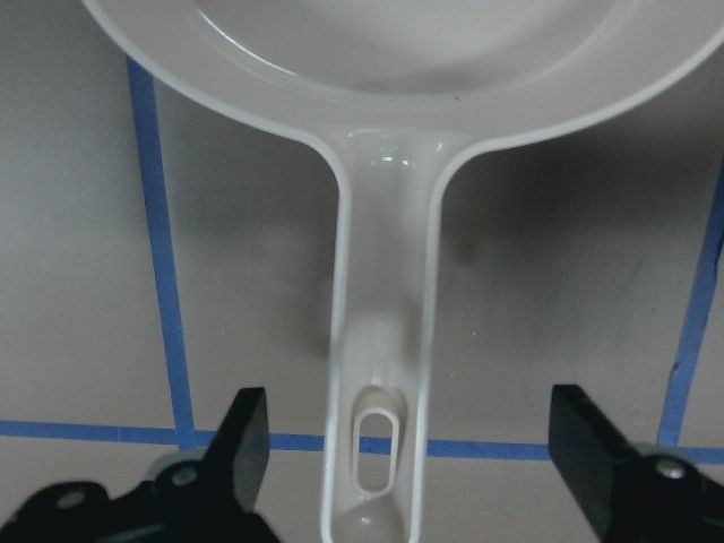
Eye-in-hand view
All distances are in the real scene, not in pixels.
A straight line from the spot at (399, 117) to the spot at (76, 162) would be 0.137 m long.
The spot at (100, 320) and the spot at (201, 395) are 0.059 m apart.
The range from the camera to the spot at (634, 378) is 0.243 m.
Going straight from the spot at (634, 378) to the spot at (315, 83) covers 0.191 m.
